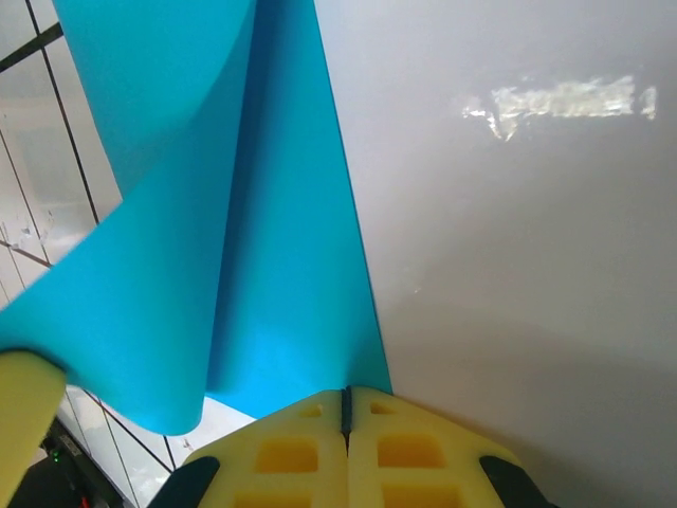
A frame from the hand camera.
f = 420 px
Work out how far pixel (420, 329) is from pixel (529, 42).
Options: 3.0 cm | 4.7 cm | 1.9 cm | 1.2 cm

4.7 cm

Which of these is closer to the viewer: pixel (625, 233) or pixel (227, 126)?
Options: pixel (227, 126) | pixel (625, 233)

pixel (625, 233)

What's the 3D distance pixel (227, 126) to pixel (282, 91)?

1.3 cm

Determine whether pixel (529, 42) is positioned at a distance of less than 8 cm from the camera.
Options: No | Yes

Yes

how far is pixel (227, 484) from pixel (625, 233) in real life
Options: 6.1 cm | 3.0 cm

6.1 cm

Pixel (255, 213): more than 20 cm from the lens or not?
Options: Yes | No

No

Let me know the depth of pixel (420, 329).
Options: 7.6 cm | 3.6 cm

7.6 cm

